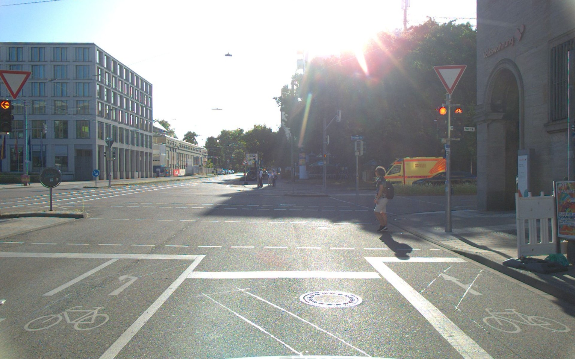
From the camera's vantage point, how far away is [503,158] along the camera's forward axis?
17.7 meters

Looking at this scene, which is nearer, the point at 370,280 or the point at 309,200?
the point at 370,280

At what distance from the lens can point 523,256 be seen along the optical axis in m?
7.70

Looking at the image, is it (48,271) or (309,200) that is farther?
(309,200)

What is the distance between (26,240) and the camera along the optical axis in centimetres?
1082

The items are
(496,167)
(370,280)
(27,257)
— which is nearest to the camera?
(370,280)

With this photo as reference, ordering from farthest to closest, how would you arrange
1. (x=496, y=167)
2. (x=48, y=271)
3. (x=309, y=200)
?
(x=309, y=200) > (x=496, y=167) > (x=48, y=271)

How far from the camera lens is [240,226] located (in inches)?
555

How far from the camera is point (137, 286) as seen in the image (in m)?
6.70

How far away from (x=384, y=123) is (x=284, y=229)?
34.0m

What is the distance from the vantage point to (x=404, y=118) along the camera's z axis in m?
46.1

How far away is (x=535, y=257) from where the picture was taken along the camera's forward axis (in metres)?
7.66

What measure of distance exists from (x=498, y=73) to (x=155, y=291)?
47.9 ft

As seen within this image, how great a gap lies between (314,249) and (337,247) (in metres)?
0.56

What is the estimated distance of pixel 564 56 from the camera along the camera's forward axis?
12.8 m

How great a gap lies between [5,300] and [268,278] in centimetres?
335

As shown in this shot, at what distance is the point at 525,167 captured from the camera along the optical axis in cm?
1429

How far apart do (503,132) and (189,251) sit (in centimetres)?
1303

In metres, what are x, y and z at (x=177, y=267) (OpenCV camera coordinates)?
(-1.93, 1.45, 8.12)

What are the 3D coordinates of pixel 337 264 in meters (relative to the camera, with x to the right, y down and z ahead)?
(0.79, 1.45, 8.33)

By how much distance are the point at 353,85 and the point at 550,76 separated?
35251mm

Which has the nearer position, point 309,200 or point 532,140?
point 532,140

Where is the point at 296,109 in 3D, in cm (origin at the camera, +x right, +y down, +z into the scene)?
(49, -709, 5399)
